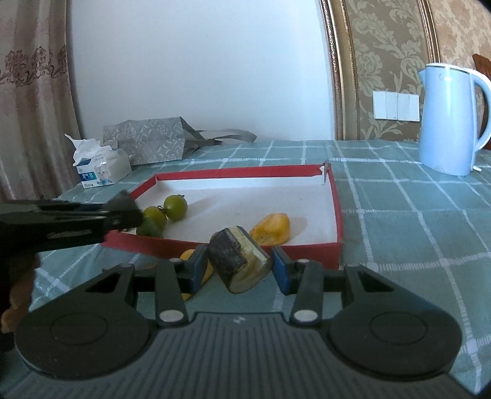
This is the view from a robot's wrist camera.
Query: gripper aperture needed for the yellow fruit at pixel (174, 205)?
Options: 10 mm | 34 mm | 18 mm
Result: 34 mm
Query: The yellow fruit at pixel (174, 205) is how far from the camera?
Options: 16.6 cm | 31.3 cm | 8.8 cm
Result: 31.3 cm
